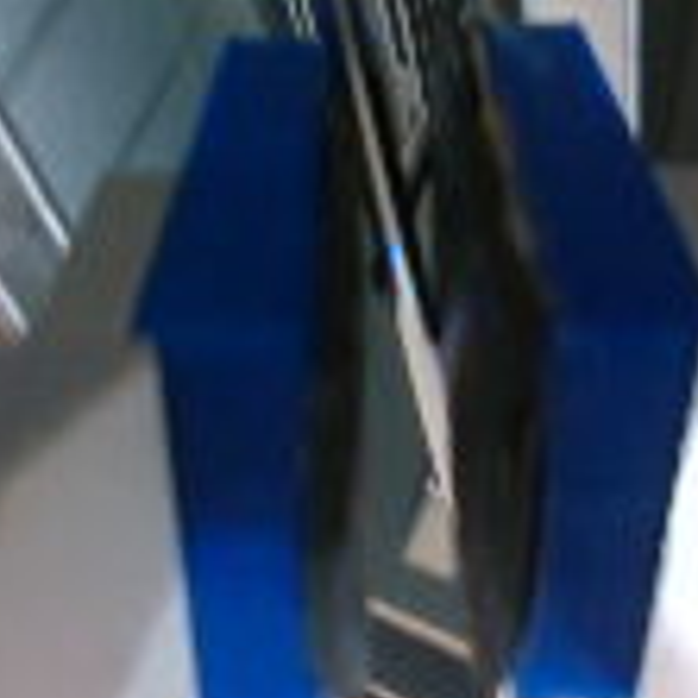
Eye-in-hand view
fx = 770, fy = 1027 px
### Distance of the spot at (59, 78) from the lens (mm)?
146 millimetres

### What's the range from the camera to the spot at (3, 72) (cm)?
13.8 centimetres

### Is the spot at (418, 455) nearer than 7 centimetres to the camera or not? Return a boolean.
false

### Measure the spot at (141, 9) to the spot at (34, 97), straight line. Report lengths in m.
0.029 metres

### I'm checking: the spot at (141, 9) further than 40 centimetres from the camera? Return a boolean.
false

